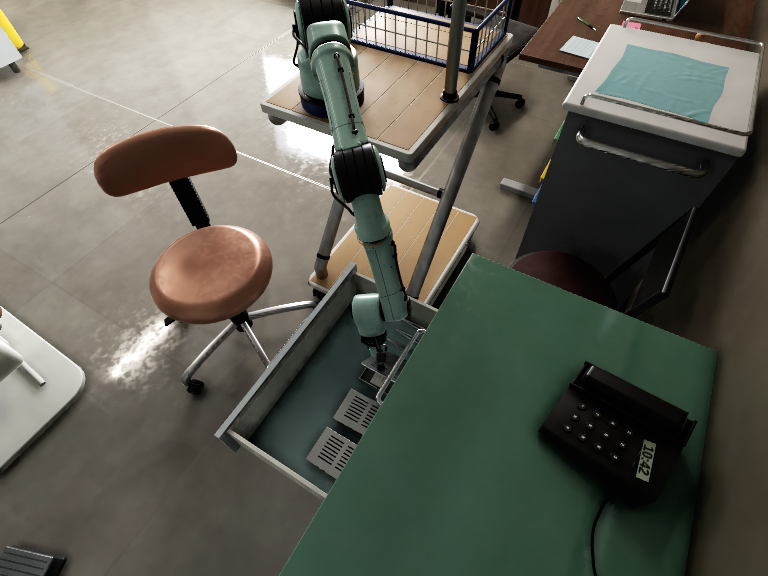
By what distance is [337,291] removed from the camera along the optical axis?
1.313 meters

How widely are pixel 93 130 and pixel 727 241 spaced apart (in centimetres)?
335.7

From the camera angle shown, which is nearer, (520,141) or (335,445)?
(335,445)

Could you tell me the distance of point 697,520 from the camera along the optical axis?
0.694 meters

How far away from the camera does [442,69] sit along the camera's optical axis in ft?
4.023

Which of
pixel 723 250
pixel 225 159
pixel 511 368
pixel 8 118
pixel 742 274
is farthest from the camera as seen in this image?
pixel 8 118

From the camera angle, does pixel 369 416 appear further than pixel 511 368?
Yes

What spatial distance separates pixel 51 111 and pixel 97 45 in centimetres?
94.1

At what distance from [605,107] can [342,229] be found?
4.335 ft

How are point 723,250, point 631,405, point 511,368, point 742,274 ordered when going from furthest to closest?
point 723,250
point 742,274
point 511,368
point 631,405

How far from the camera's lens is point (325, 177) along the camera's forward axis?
2.435 metres

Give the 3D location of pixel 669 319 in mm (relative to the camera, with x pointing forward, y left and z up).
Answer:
(1259, -848, -94)

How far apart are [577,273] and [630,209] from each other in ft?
0.855

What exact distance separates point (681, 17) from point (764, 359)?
1928mm

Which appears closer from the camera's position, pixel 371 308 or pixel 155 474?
pixel 371 308

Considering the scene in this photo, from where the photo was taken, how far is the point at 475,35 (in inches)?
44.29

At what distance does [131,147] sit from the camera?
124.5cm

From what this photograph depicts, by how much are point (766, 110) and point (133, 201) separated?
108.35 inches

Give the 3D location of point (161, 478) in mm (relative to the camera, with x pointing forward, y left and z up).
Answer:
(1509, 792, -678)

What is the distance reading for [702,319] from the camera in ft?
3.379

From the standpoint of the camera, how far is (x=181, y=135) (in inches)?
50.20

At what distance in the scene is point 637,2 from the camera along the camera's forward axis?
1.973m

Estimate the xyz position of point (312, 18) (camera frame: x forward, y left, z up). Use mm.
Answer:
(932, 157, 593)
